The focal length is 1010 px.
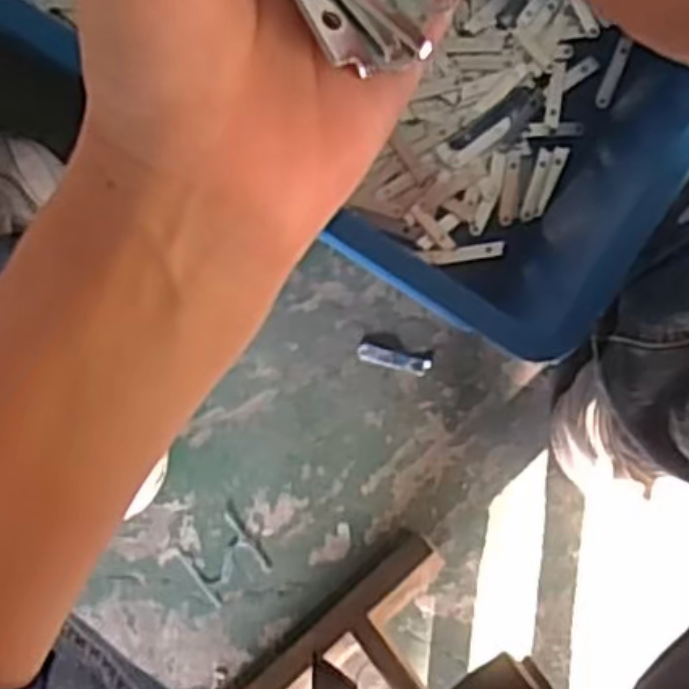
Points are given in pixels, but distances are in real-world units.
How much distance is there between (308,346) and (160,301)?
0.51 meters

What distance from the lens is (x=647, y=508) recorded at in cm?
70.0

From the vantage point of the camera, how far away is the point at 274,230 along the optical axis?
223mm

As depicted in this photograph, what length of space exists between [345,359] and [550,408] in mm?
154

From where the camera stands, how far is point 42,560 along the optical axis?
221 mm

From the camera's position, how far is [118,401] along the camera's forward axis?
0.22 metres

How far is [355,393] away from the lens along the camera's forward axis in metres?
0.72

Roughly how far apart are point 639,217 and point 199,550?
398mm

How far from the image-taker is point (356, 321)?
2.366 feet

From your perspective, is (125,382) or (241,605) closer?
(125,382)

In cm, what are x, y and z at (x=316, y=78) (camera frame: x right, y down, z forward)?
(-0.6, -5.7, 22.1)

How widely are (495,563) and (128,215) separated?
58.0cm

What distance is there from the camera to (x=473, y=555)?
73.6 cm

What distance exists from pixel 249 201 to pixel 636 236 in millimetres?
350

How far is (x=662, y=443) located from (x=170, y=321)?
42.5 cm

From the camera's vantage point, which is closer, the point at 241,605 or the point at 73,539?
the point at 73,539

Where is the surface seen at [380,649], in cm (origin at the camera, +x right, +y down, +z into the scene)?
(2.6, 21.5, 69.8)

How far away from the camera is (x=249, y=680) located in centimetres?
73.7

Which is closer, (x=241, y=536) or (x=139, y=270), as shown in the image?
(x=139, y=270)

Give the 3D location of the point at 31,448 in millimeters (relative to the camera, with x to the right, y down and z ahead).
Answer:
(-64, 22, 212)

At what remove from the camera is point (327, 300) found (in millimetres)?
719
